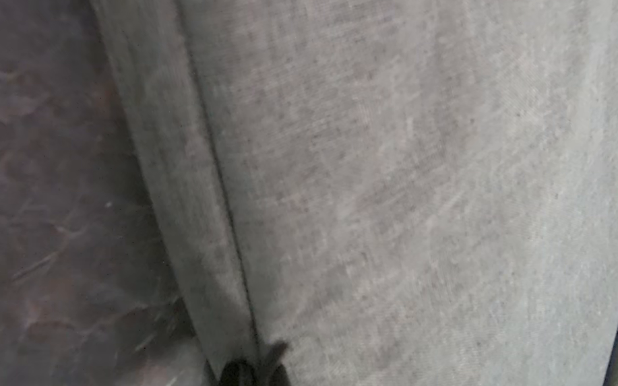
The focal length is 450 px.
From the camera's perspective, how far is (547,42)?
127 mm

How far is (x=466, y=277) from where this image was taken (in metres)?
0.124

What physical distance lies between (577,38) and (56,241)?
151mm

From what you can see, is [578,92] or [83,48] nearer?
[83,48]

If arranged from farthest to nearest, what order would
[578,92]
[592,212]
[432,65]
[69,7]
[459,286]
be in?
1. [592,212]
2. [578,92]
3. [459,286]
4. [432,65]
5. [69,7]

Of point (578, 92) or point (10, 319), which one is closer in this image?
point (10, 319)

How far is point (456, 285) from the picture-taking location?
0.399 feet

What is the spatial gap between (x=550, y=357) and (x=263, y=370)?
14.9 centimetres

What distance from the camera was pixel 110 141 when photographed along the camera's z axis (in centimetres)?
8.1

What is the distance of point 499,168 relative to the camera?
0.399ft

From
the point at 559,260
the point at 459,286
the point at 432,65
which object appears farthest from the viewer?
the point at 559,260

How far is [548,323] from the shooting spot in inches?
7.31

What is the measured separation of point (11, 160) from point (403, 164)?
0.236 feet

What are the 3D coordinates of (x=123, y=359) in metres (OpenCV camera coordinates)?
(-0.039, 0.032, 0.094)

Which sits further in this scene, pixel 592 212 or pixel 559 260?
pixel 592 212

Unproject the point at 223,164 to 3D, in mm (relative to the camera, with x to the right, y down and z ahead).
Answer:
(-16, -5, 80)

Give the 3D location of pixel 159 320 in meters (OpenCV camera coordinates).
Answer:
(-0.033, 0.026, 0.098)

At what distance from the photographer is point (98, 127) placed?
0.078 m

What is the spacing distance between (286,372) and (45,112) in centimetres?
6.9

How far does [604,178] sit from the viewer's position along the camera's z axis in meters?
0.205

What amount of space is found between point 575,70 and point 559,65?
0.051ft

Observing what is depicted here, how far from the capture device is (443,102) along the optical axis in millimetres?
95

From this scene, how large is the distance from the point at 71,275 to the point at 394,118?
2.62 inches
